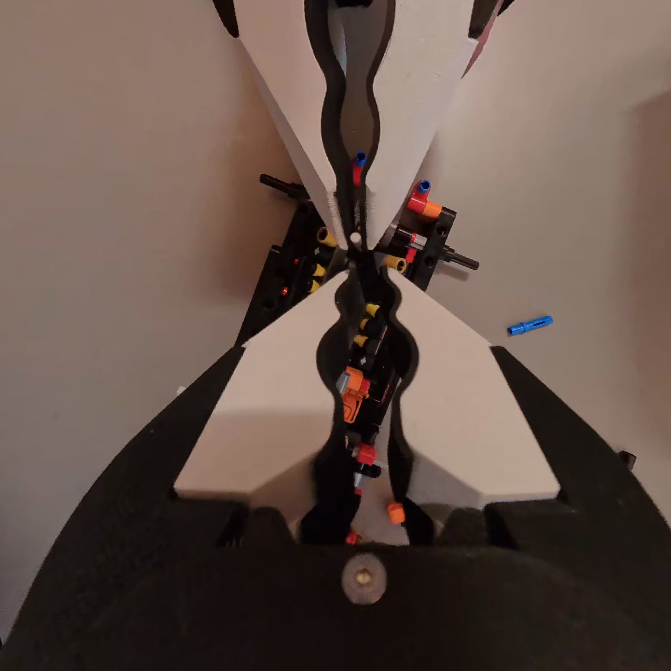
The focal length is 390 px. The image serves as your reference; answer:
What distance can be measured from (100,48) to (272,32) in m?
0.166

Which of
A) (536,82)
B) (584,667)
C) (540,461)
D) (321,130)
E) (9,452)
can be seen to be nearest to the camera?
(584,667)

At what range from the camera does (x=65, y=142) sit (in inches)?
8.26

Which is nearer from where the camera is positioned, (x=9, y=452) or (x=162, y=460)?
(x=162, y=460)

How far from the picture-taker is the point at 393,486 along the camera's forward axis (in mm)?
216

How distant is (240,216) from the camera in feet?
0.692

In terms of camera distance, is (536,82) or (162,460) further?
(536,82)

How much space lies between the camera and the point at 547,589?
0.159ft

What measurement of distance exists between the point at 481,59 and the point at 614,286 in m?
0.144

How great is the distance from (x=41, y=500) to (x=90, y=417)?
2.20 inches

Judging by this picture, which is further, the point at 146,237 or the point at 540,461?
the point at 146,237

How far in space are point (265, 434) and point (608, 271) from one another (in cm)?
21.8

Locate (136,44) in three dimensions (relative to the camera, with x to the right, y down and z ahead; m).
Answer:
(-0.101, -0.150, 0.200)

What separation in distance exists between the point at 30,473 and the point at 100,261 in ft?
0.412

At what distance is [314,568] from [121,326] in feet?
0.682

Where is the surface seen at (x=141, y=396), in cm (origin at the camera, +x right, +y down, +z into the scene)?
(-10.6, 3.2, 22.9)

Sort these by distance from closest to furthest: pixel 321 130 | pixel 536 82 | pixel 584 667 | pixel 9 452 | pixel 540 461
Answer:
1. pixel 584 667
2. pixel 540 461
3. pixel 321 130
4. pixel 536 82
5. pixel 9 452

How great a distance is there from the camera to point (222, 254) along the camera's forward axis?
0.215m

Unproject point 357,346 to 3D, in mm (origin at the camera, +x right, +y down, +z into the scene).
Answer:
(12, 5, 189)

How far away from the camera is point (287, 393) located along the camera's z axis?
0.084 m

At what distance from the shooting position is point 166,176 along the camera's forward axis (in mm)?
210

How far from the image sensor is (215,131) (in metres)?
0.205

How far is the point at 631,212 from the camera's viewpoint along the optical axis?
19.8 centimetres
